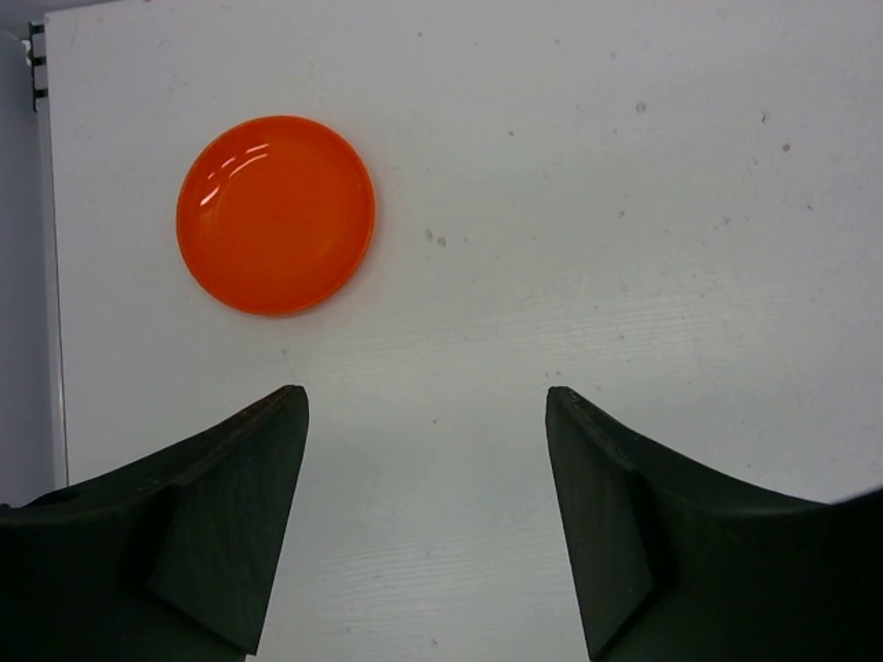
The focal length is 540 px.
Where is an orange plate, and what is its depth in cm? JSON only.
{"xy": [278, 196], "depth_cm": 40.0}
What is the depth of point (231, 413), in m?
0.40
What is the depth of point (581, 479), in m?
0.11
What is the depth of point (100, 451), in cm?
40.6
